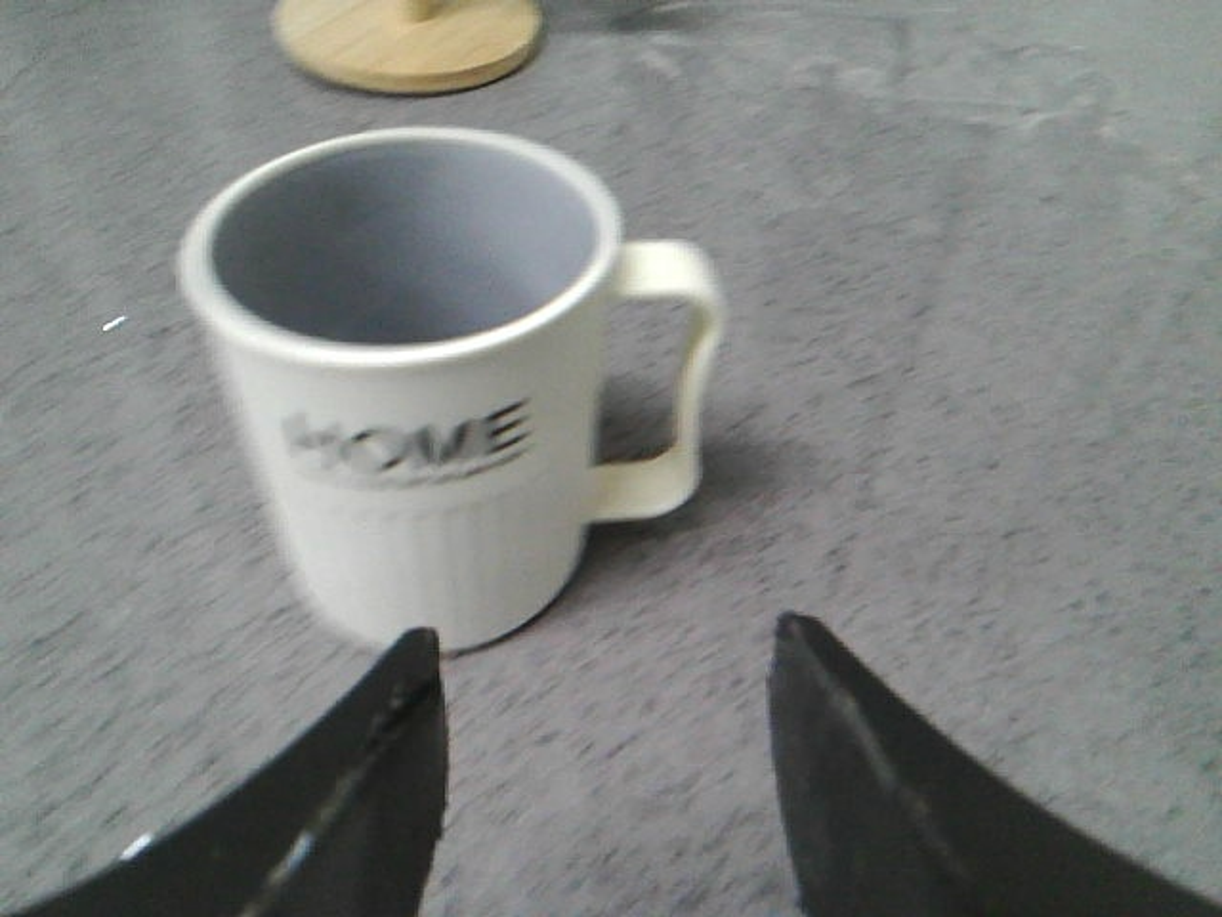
Question: Check whether the width of the cup is under 9 inches. Reply YES or NO.
Answer: YES

Question: How far off is the cup from whoever took this picture? Report lengths in inches.
Answer: approximately 9.3 inches

